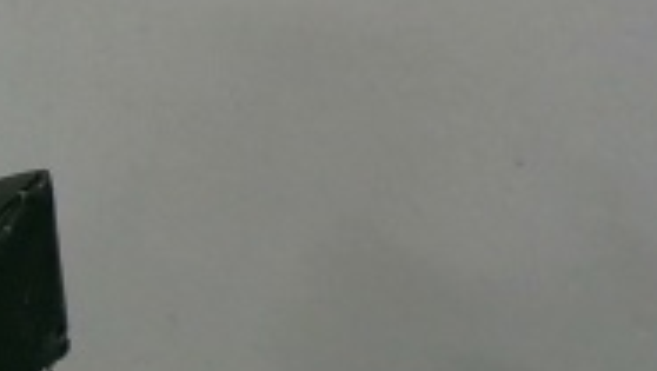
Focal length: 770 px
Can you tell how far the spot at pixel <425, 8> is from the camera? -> 180 millimeters.
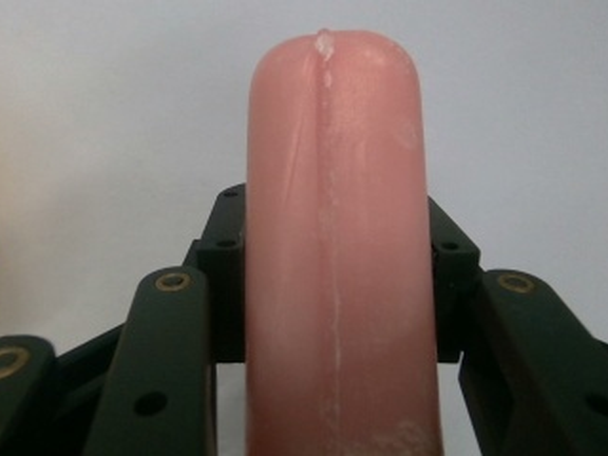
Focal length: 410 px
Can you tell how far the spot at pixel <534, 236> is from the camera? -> 176 millimeters.
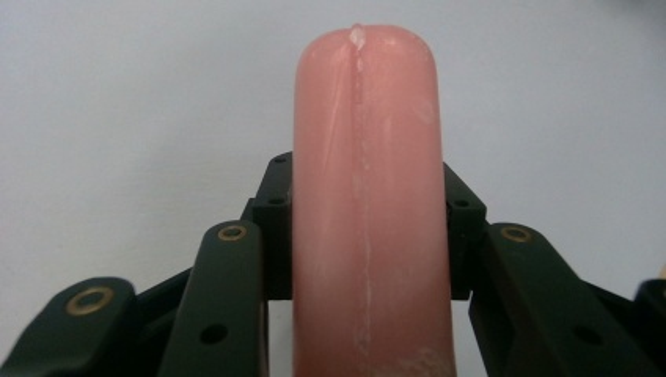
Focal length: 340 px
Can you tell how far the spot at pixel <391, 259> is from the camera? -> 68 millimeters.
